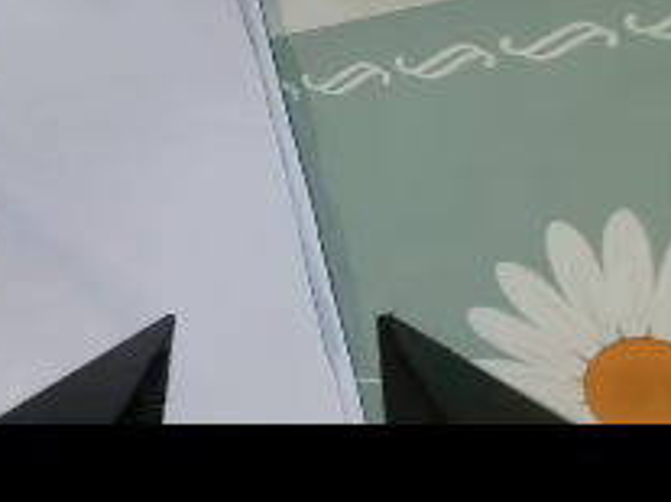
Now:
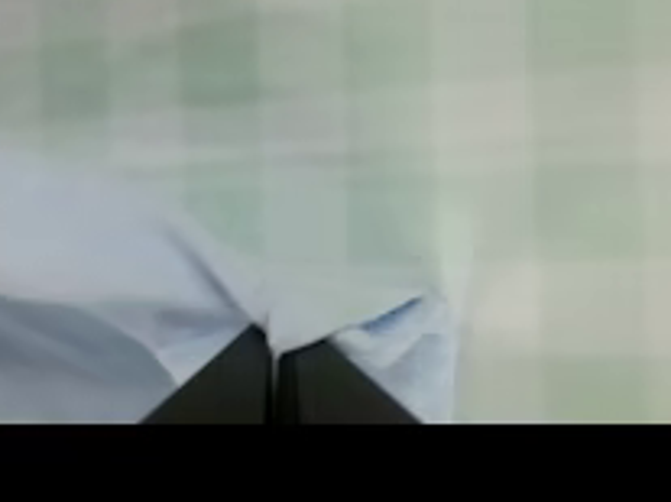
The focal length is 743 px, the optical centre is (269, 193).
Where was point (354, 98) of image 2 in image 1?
out of view
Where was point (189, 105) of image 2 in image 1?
out of view
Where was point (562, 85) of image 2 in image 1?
out of view
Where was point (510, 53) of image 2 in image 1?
out of view
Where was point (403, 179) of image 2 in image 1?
out of view
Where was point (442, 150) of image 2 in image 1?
out of view
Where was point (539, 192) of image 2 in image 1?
out of view
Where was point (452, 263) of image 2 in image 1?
out of view
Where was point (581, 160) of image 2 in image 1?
out of view
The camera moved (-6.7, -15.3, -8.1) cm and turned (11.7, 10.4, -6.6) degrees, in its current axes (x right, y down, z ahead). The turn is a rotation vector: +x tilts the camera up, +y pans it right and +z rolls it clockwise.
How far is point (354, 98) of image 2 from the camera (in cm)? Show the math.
Match in image 1: out of view, so can't triangulate
Depth: about 34.0 cm
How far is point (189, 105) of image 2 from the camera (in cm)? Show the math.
Match in image 1: out of view, so can't triangulate
Depth: about 36.4 cm
